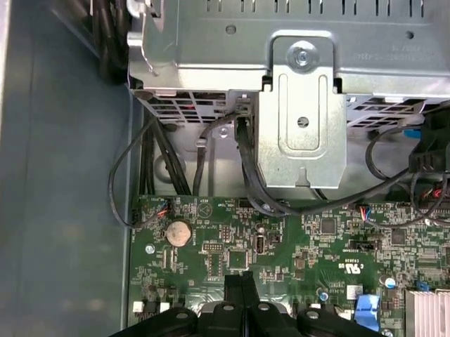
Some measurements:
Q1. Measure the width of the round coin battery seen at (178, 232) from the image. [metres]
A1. roughly 0.020 metres

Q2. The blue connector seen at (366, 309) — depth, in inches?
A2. It's roughly 8.7 inches from the lens.

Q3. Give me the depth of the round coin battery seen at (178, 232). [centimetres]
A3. Somewhere near 22.3 centimetres.

